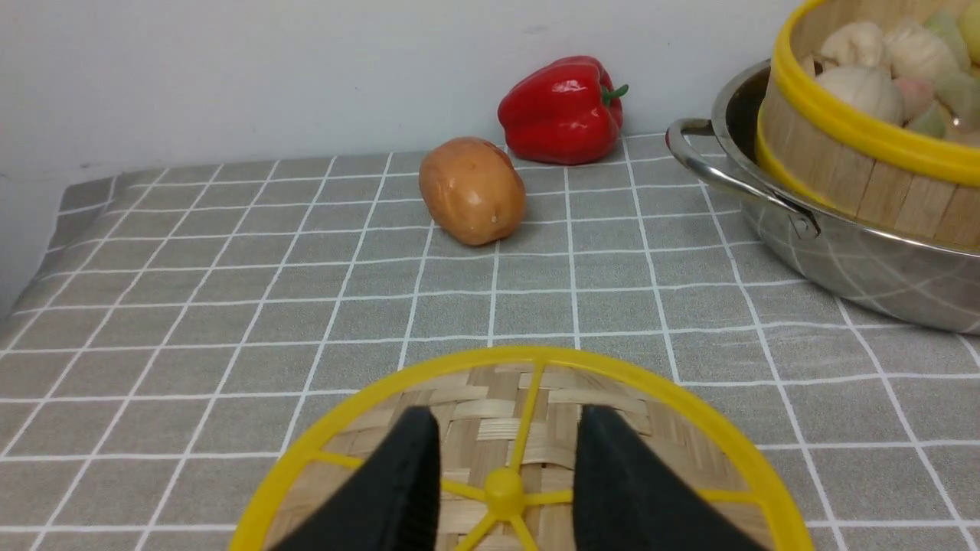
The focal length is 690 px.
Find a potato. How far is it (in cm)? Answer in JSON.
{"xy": [472, 190], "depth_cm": 38.3}
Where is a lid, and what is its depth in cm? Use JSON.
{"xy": [490, 399], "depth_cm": 30.0}
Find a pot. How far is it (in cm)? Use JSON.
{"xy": [842, 261], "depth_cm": 31.8}
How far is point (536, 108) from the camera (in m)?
0.466
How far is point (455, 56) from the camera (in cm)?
48.5
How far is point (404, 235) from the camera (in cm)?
43.2
